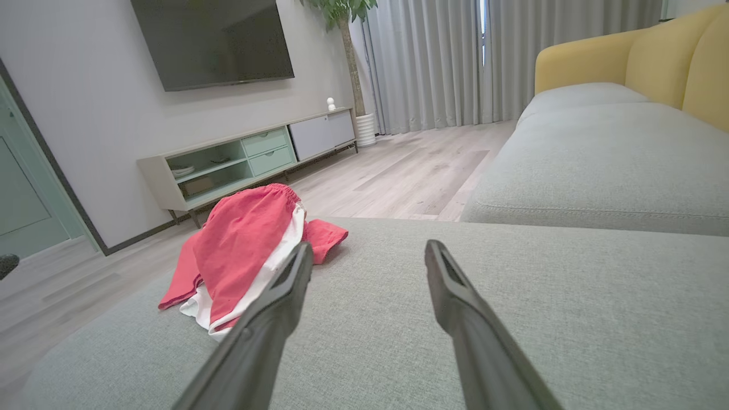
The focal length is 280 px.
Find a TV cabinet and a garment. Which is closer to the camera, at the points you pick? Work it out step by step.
TV cabinet: pixel (250, 162), depth ~ 208.2 cm
Garment: pixel (245, 250), depth ~ 34.0 cm
Compare the depths: 34.0 < 208.2
Closer: garment
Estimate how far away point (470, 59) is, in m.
3.103
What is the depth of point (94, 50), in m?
1.528
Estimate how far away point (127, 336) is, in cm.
32.0
